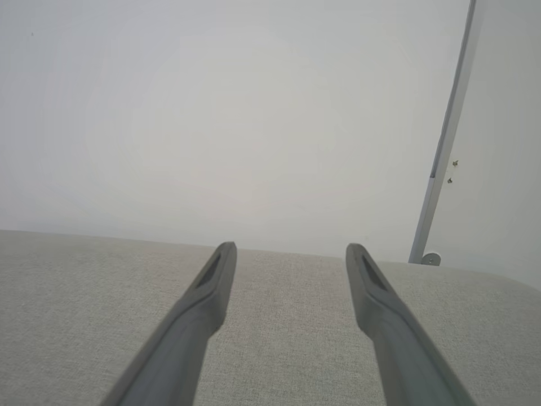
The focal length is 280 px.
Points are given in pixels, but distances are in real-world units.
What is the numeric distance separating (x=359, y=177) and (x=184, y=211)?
14.19 inches

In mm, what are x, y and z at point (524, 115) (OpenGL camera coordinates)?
(472, 162, -477)

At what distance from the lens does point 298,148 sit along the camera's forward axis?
0.514 meters

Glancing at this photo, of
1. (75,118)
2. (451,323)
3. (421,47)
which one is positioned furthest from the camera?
(75,118)

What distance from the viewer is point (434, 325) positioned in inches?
11.32

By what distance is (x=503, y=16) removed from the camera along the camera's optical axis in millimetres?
421

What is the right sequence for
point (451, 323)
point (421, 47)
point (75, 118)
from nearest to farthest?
point (451, 323)
point (421, 47)
point (75, 118)

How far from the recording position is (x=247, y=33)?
455 mm

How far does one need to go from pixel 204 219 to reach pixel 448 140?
508mm

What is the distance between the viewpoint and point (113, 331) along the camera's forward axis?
279 millimetres

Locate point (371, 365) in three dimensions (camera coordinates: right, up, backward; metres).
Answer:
(0.090, -0.145, -0.243)

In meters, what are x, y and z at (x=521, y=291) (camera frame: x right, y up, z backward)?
(0.338, -0.120, -0.347)

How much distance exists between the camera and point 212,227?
0.596m

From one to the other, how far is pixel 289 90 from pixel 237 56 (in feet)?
0.337

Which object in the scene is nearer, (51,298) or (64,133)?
(51,298)

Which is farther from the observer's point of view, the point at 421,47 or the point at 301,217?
the point at 301,217

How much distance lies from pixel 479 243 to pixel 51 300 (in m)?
0.753

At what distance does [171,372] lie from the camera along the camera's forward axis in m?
0.063

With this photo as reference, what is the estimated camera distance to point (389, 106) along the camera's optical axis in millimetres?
468

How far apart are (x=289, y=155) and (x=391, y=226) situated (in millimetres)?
251

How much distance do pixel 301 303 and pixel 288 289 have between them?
0.092 feet

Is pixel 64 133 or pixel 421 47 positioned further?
pixel 64 133

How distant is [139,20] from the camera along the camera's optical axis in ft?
1.528
